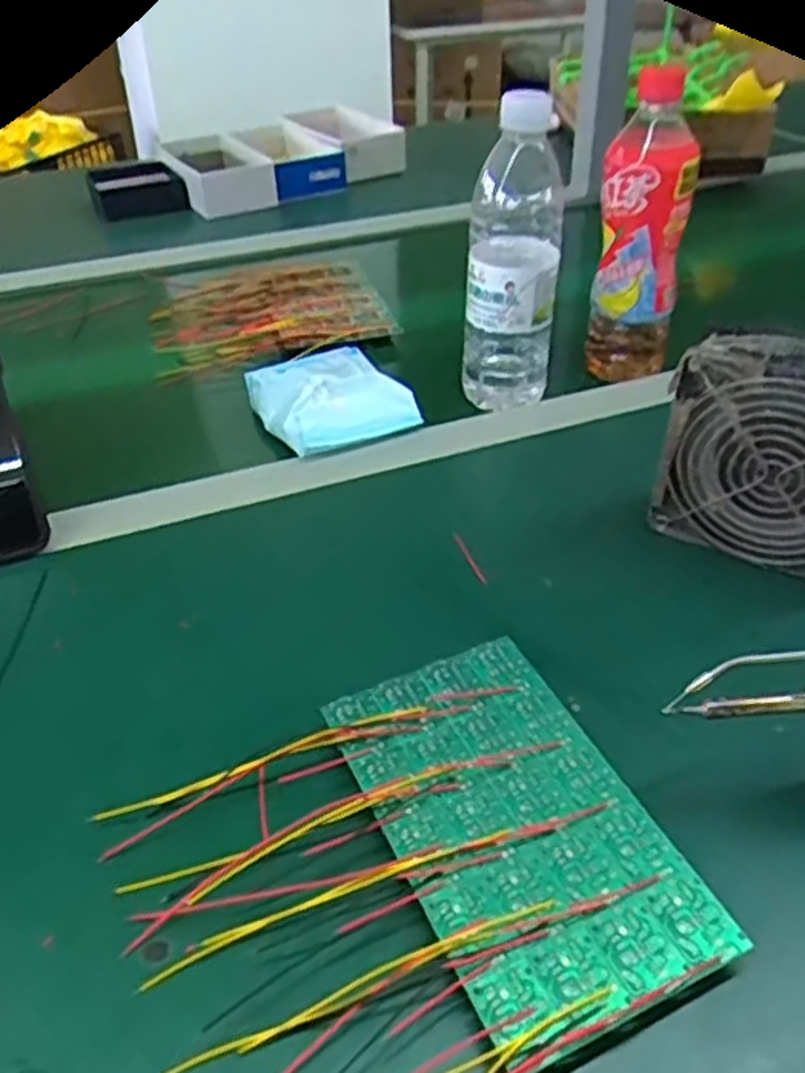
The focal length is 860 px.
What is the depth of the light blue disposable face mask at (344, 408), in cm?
62.1
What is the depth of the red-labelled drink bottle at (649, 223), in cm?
63.5
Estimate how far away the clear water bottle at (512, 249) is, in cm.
60.7
